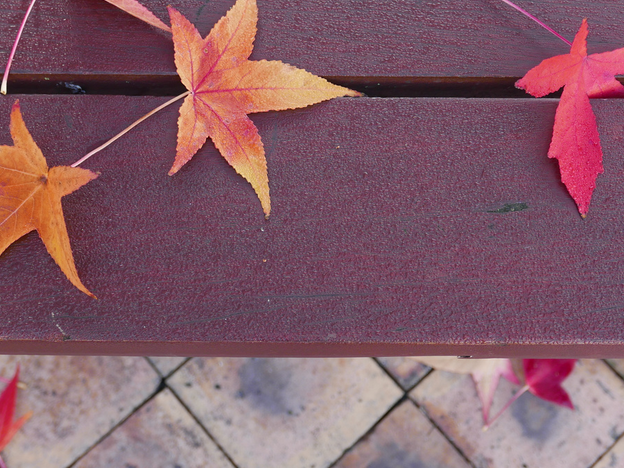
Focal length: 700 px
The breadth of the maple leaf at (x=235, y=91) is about 8.0 cm.
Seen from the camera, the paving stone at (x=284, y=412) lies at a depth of 47.0 cm.
